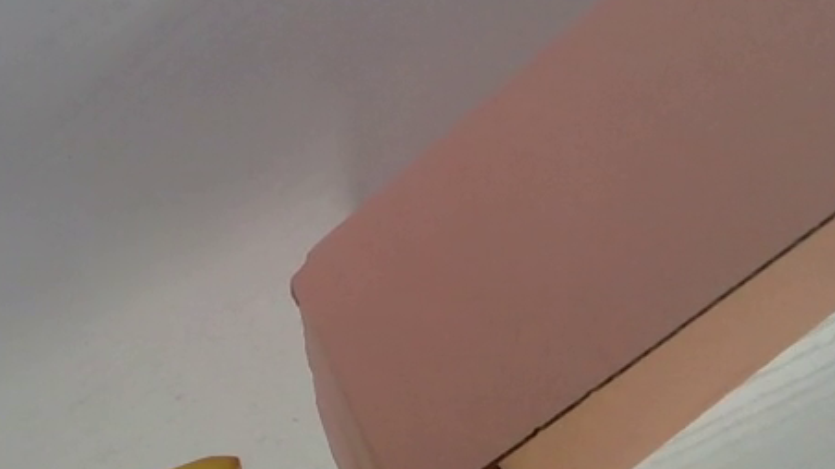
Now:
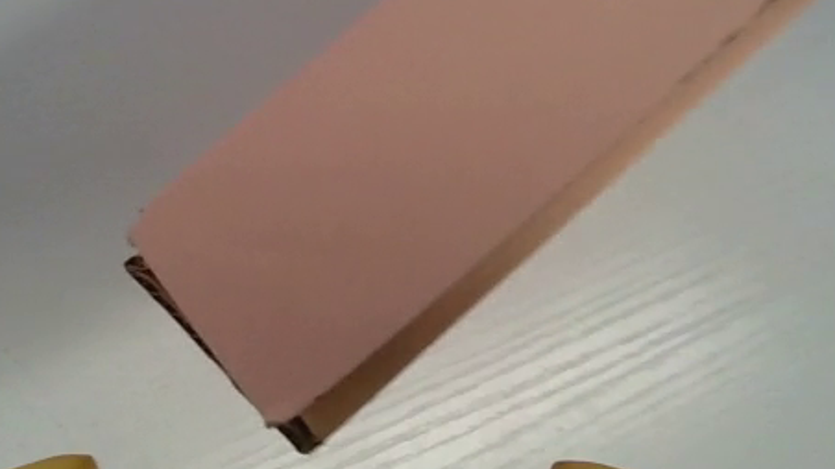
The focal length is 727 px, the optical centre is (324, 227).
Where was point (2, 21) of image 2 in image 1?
[265, 110]
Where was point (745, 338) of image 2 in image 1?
out of view
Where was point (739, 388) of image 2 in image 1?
out of view
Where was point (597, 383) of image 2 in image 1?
out of view
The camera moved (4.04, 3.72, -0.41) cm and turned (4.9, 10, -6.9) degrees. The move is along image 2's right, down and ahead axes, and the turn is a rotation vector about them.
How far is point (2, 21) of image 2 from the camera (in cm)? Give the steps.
In image 1: (265, 110)
Lens distortion: small
Corrected for the turn = (265, 110) rotated by (-4.9, -10, 6.9) degrees = (147, 157)
Disparity in x = 147 - 2 = 145 px
Pixels from centre = 147 - 324 = -177 px
Depth = (focal length * move right - pixels from centre * move ahead) / disparity = (727 * 4.04 - (-177) * (-0.41)) / 145 = (2937.08 - 72.57) / 145 = 2864.51 / 145 = 19.8 cm
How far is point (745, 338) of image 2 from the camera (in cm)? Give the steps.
In image 1: out of view, so can't triangulate
Estimated depth: about 21.9 cm
